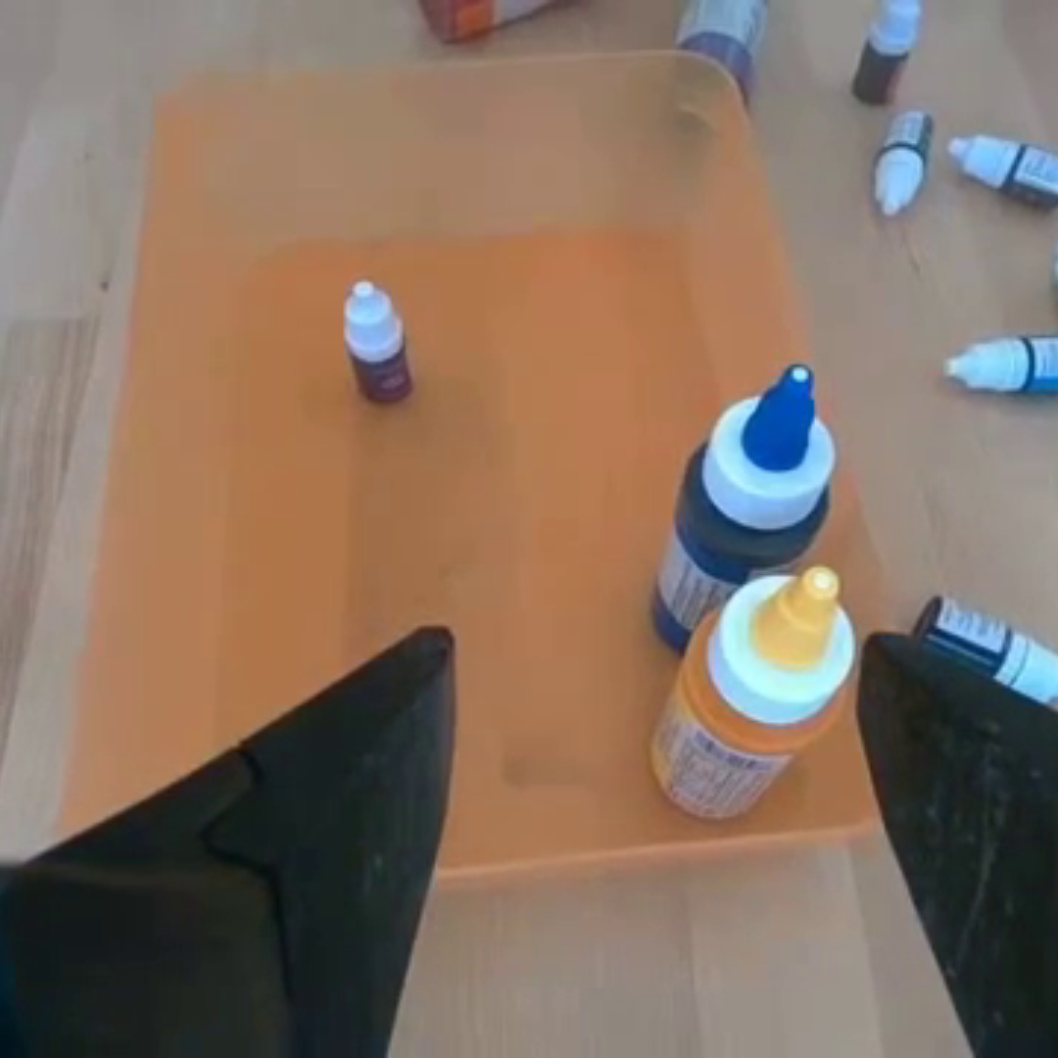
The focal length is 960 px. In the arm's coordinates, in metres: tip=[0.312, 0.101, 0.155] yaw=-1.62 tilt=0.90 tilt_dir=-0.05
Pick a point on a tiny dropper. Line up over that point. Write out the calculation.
Tiny dropper: at (371, 342)
Spot straight below the gripper: (620, 920)
Gap right in the picture ≈ -0.076 m
Gap up in the picture ≈ 0.160 m
Picture right, in the arm's axes = (cos(yaw), sin(yaw)) = (cos(-1.62), sin(-1.62)) = (-0.049, -0.999)
Picture up, in the arm's axes = (-sin(yaw), cos(yaw)) = (0.999, -0.049)
Move = gap right * picture right + gap up * picture up = -0.076 * (-0.049, -0.999) + 0.160 * (0.999, -0.049) = (0.164, 0.068) m
Target = tip + move = (0.312, 0.101) + (0.164, 0.068) = (0.476, 0.169) m
Length of the move = sqrt(0.164^2 + 0.068^2) = 0.178 m
Lined up already (within 0.02 m)? 0.178 >= 0.02, so no
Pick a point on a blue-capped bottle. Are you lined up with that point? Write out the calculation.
Blue-capped bottle: at (750, 515)
Spot straight below the gripper: (620, 920)
Gap right in the picture ≈ 0.027 m
Gap up in the picture ≈ 0.070 m
Picture right, in the arm's axes = (cos(yaw), sin(yaw)) = (cos(-1.62), sin(-1.62)) = (-0.049, -0.999)
Picture up, in the arm's axes = (-sin(yaw), cos(yaw)) = (0.999, -0.049)
Move = gap right * picture right + gap up * picture up = 0.027 * (-0.049, -0.999) + 0.070 * (0.999, -0.049) = (0.069, -0.030) m
Target = tip + move = (0.312, 0.101) + (0.069, -0.030) = (0.381, 0.071) m
Length of the move = sqrt(0.069^2 + (-0.030)^2) = 0.075 m
Lined up (within 0.02 m)? 0.075 >= 0.02, so no
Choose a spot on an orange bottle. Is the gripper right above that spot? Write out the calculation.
Orange bottle: at (759, 692)
Spot straight below the gripper: (620, 920)
Gap right in the picture ≈ 0.024 m
Gap up in the picture ≈ 0.027 m
Picture right, in the arm's axes = (cos(yaw), sin(yaw)) = (cos(-1.62), sin(-1.62)) = (-0.049, -0.999)
Picture up, in the arm's axes = (-sin(yaw), cos(yaw)) = (0.999, -0.049)
Move = gap right * picture right + gap up * picture up = 0.024 * (-0.049, -0.999) + 0.027 * (0.999, -0.049) = (0.026, -0.025) m
Target = tip + move = (0.312, 0.101) + (0.026, -0.025) = (0.338, 0.076) m
Length of the move = sqrt(0.026^2 + (-0.025)^2) = 0.036 m
Lined up (within 0.02 m)? 0.036 >= 0.02, so no
